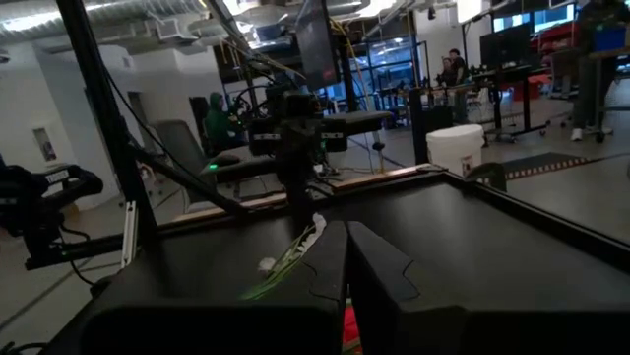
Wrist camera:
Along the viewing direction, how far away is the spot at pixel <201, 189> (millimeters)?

729

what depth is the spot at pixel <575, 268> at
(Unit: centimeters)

37.7

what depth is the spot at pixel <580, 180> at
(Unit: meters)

2.639

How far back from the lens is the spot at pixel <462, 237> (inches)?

19.7

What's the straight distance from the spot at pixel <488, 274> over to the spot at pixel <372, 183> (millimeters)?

448

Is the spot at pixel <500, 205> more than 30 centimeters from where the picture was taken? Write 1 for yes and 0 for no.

1

